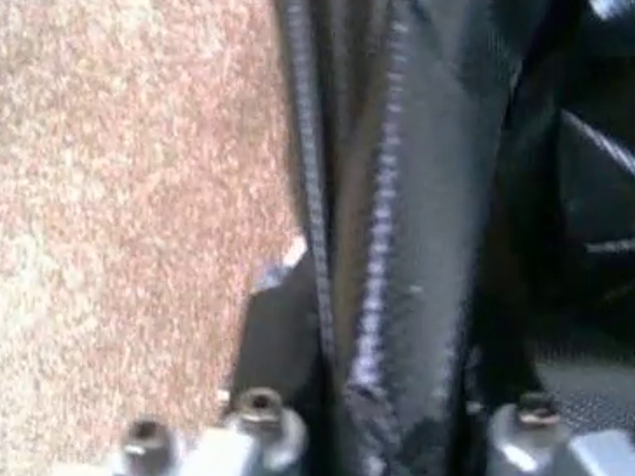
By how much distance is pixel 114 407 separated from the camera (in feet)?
0.964

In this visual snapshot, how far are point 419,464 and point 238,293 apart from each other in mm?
245

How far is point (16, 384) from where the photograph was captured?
282 millimetres

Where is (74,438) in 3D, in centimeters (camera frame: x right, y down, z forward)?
(-12.5, 7.8, 28.4)

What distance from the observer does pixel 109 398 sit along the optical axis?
29.4 cm

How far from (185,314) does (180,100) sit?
0.317ft

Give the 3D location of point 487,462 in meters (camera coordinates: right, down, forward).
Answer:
(0.029, 0.028, 0.093)

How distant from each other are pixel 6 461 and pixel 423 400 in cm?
25.9

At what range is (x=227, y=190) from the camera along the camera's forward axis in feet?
1.108

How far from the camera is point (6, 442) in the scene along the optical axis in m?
0.275

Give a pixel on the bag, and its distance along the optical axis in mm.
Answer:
[398, 368], 89 mm

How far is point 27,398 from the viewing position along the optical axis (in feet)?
0.924

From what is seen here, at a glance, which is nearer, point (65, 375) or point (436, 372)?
point (436, 372)

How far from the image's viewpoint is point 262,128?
35.2 centimetres

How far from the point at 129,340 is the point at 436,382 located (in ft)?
0.804

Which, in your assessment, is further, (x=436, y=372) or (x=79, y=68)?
(x=79, y=68)

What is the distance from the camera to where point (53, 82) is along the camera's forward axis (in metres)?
0.317

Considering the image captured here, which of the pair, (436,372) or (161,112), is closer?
(436,372)
